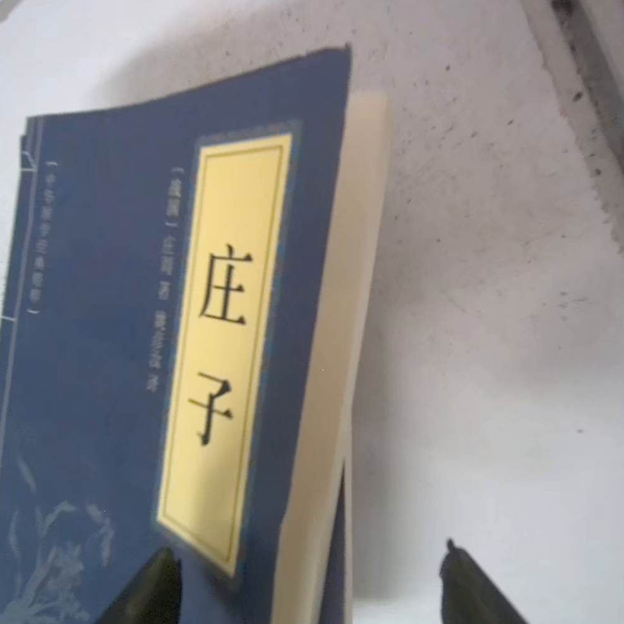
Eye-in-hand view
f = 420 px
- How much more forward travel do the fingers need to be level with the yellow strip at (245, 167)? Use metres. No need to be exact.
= 0.04
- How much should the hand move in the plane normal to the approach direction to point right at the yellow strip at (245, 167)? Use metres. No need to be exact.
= 0.01 to the left, then 0.08 up
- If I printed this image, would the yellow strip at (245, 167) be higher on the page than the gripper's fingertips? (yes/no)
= yes
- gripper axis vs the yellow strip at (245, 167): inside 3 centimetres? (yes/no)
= no
